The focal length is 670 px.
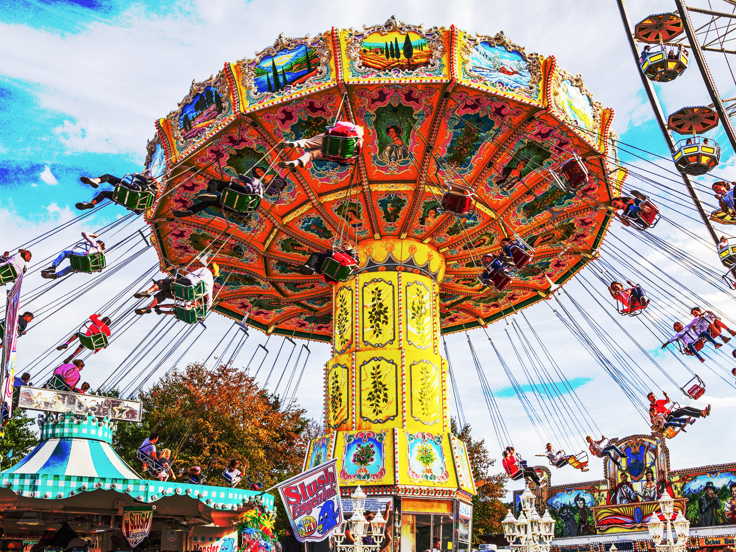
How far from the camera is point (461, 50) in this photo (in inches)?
478

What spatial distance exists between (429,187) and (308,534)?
8374 millimetres

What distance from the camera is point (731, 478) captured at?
2075cm

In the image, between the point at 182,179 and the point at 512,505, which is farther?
the point at 512,505

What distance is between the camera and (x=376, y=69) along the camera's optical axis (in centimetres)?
1213

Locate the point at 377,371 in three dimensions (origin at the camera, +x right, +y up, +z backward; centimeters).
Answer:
(20, -200, -1411)

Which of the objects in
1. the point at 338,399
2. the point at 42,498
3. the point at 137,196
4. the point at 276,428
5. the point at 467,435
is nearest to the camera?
the point at 42,498

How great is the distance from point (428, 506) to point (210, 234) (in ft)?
25.8

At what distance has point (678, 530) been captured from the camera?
13.7 meters

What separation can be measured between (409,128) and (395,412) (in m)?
5.73

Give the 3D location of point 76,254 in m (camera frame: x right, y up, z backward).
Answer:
(-5.24, 0.39, -12.08)

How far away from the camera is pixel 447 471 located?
13565 millimetres

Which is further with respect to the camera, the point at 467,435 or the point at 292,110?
the point at 467,435

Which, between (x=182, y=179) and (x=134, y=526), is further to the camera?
(x=182, y=179)

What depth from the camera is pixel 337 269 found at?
41.8 ft

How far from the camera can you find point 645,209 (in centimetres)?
1353

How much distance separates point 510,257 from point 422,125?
10.7 feet

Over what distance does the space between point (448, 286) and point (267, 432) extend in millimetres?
13536

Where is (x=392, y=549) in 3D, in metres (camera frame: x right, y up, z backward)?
(0.45, -5.06, -12.43)

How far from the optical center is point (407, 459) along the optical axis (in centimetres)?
1320

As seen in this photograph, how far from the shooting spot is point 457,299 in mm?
19254

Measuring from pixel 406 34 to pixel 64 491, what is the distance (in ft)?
31.0

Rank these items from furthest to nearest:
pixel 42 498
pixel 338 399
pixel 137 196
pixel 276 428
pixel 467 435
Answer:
pixel 467 435 > pixel 276 428 > pixel 338 399 > pixel 137 196 > pixel 42 498
